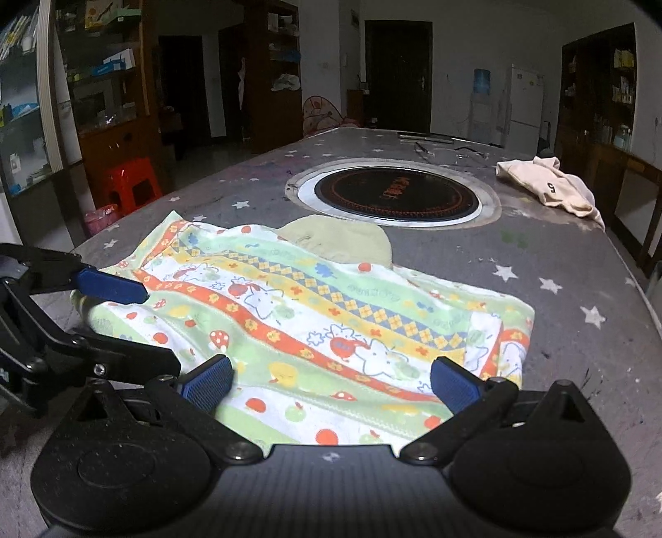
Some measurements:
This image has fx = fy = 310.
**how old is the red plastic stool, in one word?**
unknown

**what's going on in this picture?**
a black gripper with blue pads is at a colorful patterned cloth spread on a grey table with white stars, in a room with cabinets and a fridge.

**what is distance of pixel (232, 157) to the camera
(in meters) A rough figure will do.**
It's about 3.5 m away.

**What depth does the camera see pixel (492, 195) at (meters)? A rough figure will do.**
Roughly 0.4 m from the viewpoint.

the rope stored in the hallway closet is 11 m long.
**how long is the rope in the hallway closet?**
the rope is 11 m long.

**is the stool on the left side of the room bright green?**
no, it's red

